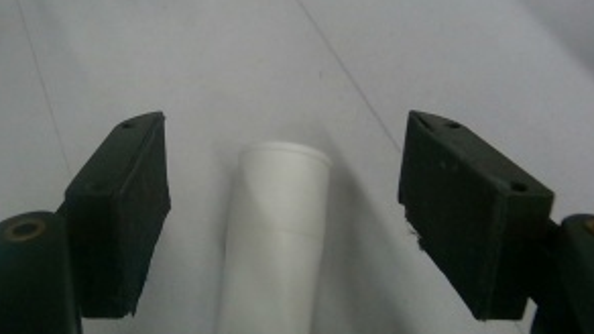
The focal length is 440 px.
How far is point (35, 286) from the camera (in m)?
0.054
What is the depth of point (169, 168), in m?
0.132
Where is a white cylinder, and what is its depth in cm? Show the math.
Location: (275, 251)
Endpoints: (223, 250), (320, 259)
Apparent size = √((320 − 223)² + (259 − 250)²) = 97 px
Physical size ≈ 2.5 cm
Distance from the camera = focal length × physical size ÷ apparent size = 440 × 2.5 ÷ 97 = 11.3 cm
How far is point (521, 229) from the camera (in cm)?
6.7
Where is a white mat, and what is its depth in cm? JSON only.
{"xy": [446, 7], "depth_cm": 15.5}
